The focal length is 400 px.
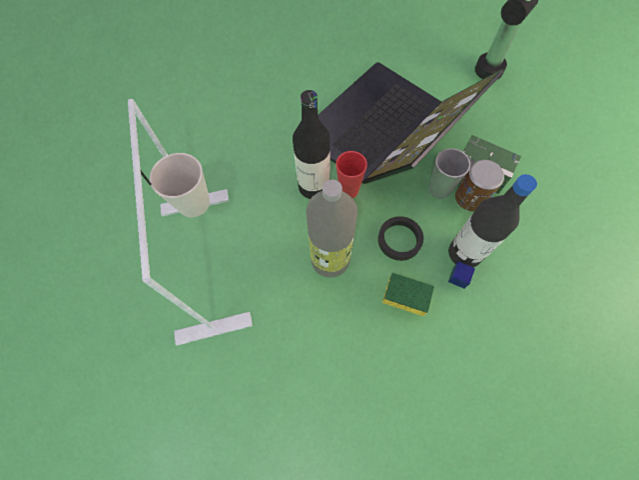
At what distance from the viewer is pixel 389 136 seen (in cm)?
101.4

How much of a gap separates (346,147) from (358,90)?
0.614 feet

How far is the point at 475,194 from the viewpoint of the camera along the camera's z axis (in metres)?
0.87

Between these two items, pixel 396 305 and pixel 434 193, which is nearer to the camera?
pixel 396 305

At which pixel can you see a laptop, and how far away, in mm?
[393,120], 1032 mm

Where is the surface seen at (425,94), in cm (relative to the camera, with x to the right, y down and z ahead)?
(28.3, -38.6, 106.5)

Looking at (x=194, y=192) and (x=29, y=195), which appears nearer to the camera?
(x=194, y=192)

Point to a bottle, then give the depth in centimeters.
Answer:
(490, 224), 70.9 centimeters

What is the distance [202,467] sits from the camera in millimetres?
743

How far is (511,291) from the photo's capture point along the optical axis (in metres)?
0.86

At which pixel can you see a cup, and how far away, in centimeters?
[450, 166], 91.9 centimeters

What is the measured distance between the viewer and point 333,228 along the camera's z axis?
0.66 meters

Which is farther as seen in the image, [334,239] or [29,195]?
[29,195]

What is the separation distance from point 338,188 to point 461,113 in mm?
383

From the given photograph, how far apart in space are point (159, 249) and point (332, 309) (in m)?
0.42

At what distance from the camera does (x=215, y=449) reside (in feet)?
2.48

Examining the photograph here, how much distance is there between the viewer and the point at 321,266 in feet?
2.71

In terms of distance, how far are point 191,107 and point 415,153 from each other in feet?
2.05

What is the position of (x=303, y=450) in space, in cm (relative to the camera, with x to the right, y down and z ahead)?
(-3.1, 39.4, 75.1)

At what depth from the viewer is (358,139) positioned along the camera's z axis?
1.01 meters
